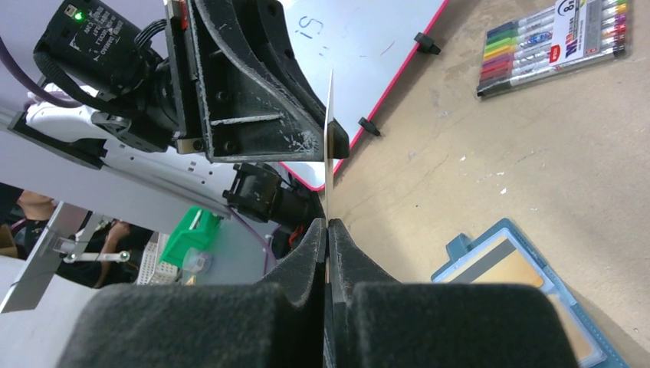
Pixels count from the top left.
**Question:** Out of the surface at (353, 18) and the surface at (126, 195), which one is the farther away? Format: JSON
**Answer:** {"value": "surface at (126, 195)"}

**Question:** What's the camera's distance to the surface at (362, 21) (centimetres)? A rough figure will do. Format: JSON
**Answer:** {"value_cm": 54}

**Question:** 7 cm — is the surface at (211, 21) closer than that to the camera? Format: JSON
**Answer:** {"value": false}

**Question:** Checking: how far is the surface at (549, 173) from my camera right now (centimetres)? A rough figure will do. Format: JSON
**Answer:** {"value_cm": 31}

